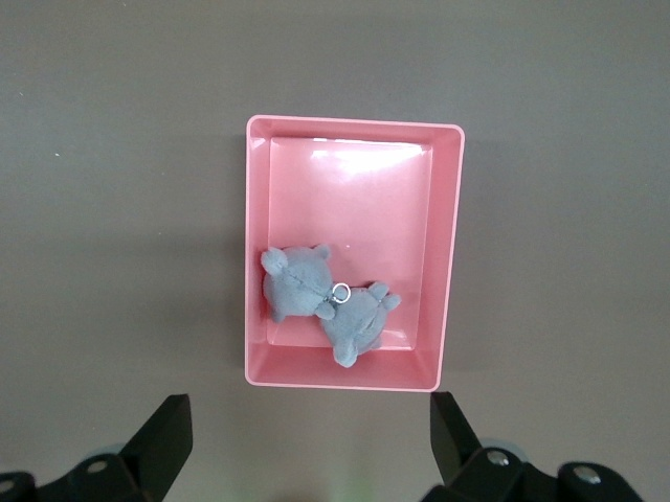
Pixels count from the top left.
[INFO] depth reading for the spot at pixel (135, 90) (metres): 0.53
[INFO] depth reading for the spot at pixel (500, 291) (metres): 0.58
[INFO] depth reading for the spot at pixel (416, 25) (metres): 0.52
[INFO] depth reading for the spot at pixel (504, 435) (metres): 0.62
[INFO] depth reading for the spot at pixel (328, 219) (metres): 0.56
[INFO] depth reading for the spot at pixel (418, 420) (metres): 0.61
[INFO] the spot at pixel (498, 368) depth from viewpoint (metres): 0.60
